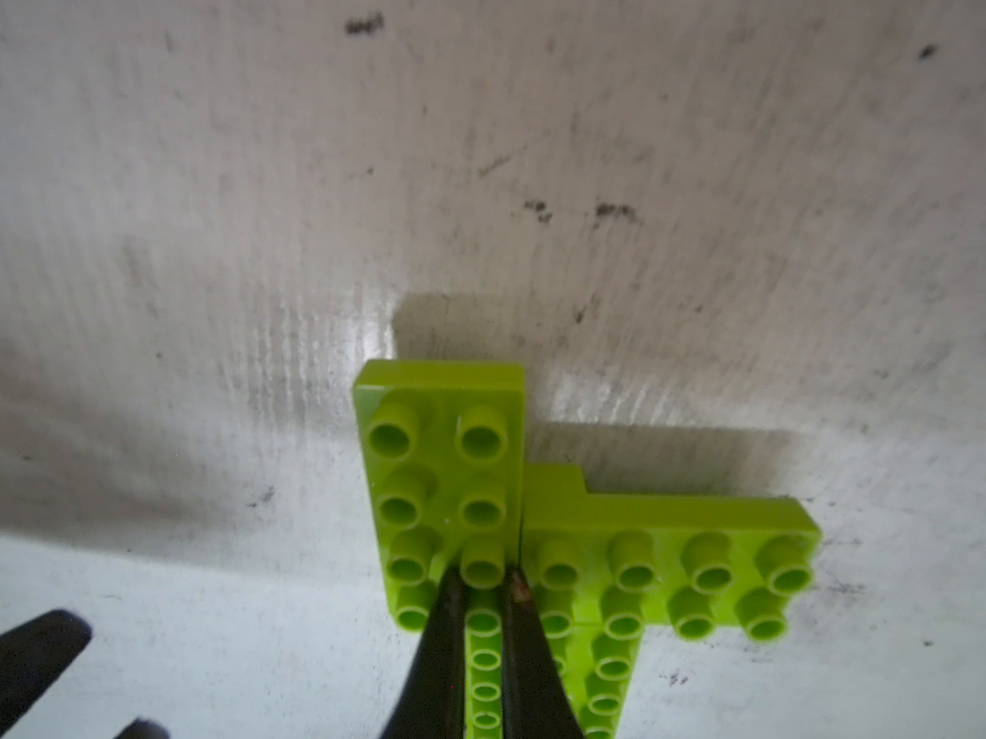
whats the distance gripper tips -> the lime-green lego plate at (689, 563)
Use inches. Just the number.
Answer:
1.8
